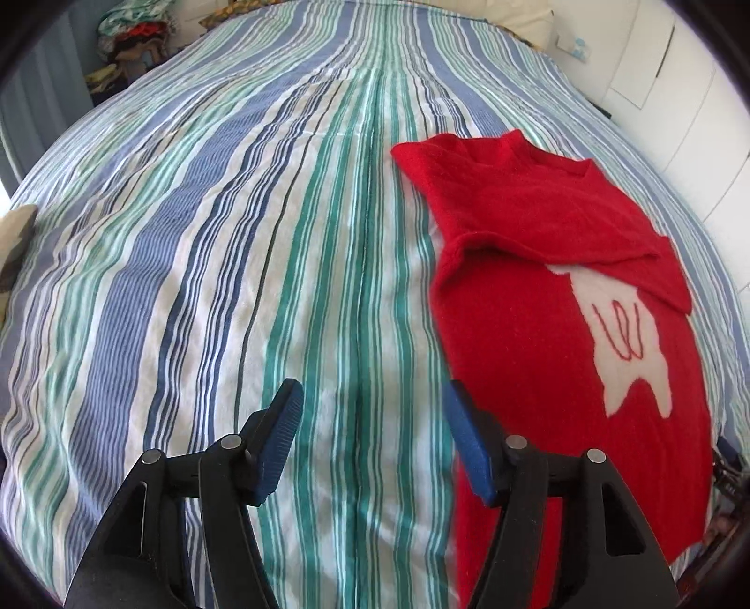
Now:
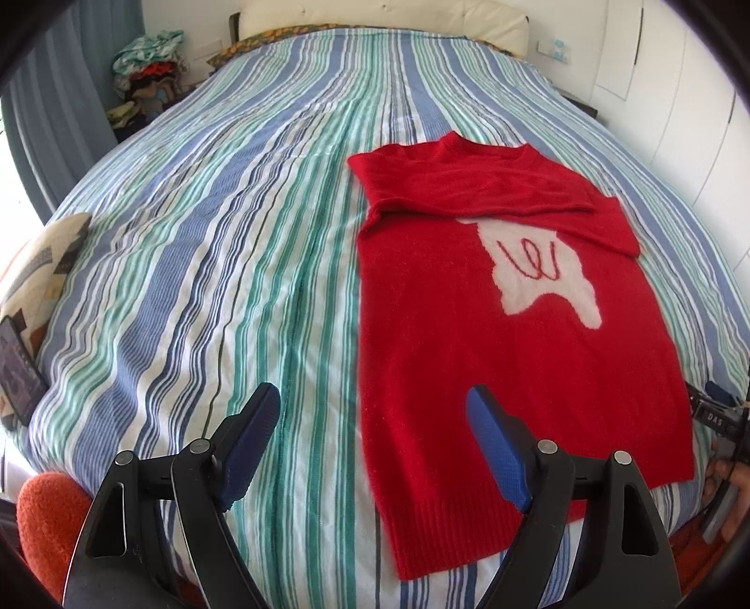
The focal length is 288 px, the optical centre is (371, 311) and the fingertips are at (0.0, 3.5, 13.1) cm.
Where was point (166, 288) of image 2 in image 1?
[119, 355]
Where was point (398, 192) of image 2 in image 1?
[480, 217]
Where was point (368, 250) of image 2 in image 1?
[454, 323]
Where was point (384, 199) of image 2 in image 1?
[472, 232]
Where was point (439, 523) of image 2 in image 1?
out of view
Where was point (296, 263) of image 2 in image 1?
[338, 340]
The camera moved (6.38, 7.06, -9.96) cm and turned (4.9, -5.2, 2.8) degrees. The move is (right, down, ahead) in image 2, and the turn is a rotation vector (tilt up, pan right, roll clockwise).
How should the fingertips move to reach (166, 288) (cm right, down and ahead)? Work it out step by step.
In image 1: (119, 355)
Lens distortion: too large to triangulate
Depth by eye ≈ 23.6 cm
Right of the camera ≈ -20.5 cm
Down from the camera ≈ -2.4 cm
From the fingertips = (right, down, depth) - fingertips = (-20.5, -2.4, 23.6) - (0.0, 3.5, 13.1) = (-20.5, -5.9, 10.5) cm
Between the fingers? no
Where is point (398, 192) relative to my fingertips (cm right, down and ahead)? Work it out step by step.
In image 1: (480, 217)
Lens distortion: small
With the camera's turn undone = (480, 217) rotated by (-4.9, 5.2, -2.8) degrees = (504, 235)
Shift in x = 504 - 398 = 106 px
Pixels from centre = 504 - 371 = 133 px
Depth = (focal length * move right - pixels from centre * move ahead) / shift = (288 * 6.38 - 133 * (-9.96)) / 106 = (1837.44 - (-1324.68)) / 106 = 3162.12 / 106 = 29.8 cm
Right of the camera ≈ 3.0 cm
Down from the camera ≈ -13.2 cm
From the fingertips = (right, down, depth) - fingertips = (3.0, -13.2, 29.8) - (0.0, 3.5, 13.1) = (3.0, -16.7, 16.7) cm
Between the fingers? no
